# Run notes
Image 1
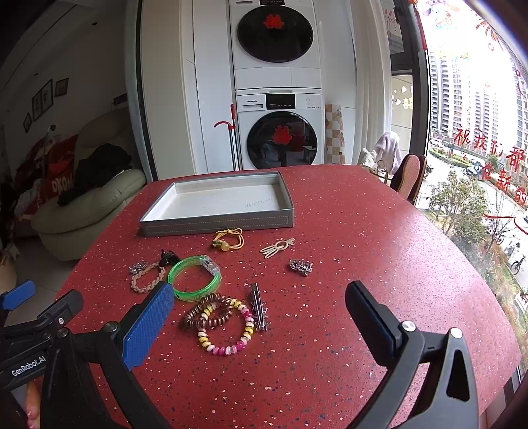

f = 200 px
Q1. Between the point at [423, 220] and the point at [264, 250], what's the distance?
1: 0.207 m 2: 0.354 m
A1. 2: 0.354 m

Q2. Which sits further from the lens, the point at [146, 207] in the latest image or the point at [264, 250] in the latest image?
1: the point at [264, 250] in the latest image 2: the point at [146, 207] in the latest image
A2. 2: the point at [146, 207] in the latest image

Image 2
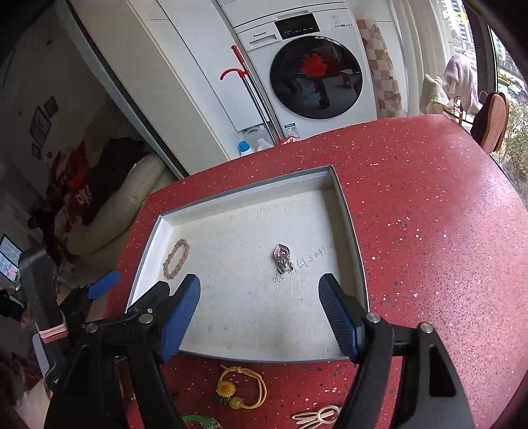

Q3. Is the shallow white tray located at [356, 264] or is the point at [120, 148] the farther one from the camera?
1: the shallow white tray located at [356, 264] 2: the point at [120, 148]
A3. 2: the point at [120, 148]

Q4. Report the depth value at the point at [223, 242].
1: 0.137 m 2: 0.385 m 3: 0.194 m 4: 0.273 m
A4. 4: 0.273 m

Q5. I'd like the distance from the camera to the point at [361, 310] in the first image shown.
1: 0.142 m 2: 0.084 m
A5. 2: 0.084 m

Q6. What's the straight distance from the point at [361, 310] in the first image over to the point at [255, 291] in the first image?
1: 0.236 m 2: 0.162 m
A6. 2: 0.162 m

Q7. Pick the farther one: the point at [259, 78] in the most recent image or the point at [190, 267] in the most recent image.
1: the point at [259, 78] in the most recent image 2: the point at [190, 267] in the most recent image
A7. 1: the point at [259, 78] in the most recent image

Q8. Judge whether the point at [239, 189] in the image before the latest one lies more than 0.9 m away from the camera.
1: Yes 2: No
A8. 2: No

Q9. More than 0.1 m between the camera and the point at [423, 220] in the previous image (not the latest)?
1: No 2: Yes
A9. 2: Yes

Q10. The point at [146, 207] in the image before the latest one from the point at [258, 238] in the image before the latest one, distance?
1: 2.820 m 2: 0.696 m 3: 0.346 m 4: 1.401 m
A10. 3: 0.346 m

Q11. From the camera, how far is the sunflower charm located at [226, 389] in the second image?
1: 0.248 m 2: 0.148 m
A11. 2: 0.148 m

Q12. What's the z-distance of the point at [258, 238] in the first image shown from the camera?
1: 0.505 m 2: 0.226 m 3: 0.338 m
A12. 3: 0.338 m

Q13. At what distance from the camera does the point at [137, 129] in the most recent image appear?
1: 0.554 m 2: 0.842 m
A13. 2: 0.842 m

